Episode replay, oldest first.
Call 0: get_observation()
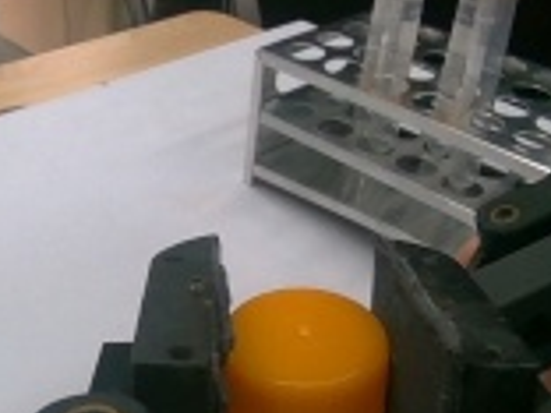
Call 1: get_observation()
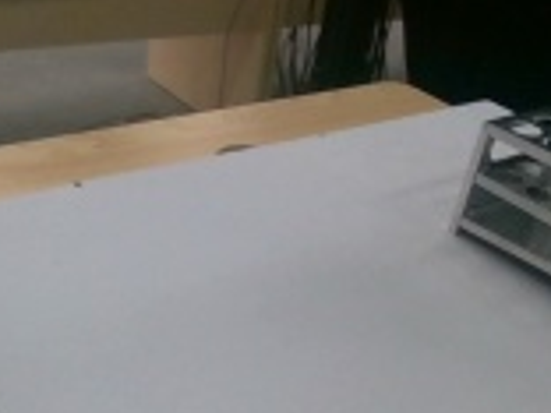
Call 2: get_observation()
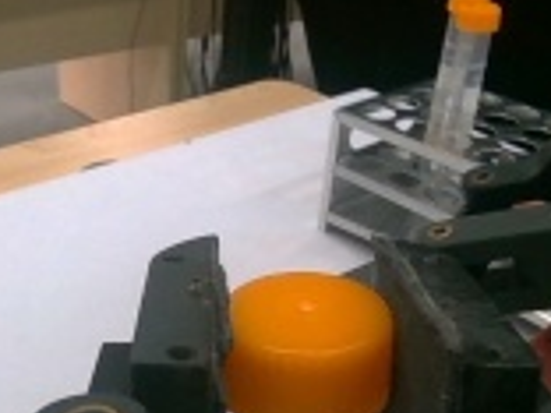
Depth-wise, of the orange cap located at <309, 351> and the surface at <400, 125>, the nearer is the orange cap located at <309, 351>.
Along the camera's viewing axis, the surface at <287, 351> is 9.0 cm out.
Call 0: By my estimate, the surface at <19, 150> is 41.3 cm from the camera.
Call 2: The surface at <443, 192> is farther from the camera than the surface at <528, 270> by 25.5 cm.
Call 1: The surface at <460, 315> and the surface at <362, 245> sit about 7.5 cm from each other.
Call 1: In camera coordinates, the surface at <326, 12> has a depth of 164.6 cm.
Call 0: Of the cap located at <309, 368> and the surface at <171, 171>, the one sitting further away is the surface at <171, 171>.
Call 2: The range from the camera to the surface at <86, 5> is 169.9 cm.
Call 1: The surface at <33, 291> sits 36.6 cm from the camera.
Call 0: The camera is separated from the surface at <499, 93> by 36.0 cm.
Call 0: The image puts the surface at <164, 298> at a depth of 8.9 cm.
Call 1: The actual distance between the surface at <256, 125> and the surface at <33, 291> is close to 30.5 cm.
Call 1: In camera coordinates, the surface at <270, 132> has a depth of 62.3 cm.
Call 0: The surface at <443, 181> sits 34.2 cm from the camera.
